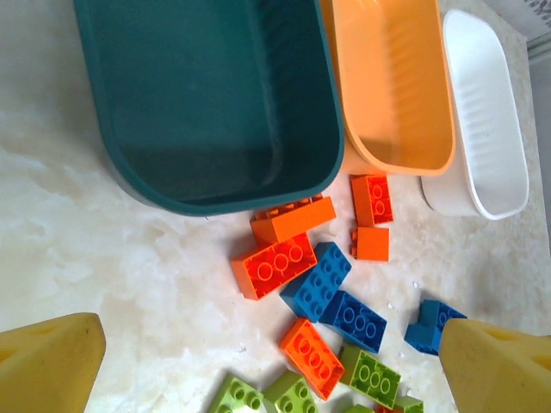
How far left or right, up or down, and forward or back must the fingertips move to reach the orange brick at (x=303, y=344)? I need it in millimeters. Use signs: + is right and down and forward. 26, 150, 132
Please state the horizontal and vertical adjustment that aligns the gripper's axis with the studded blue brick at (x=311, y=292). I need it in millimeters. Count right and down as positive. 31, 105
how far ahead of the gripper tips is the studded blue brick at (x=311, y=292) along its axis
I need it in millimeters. 144
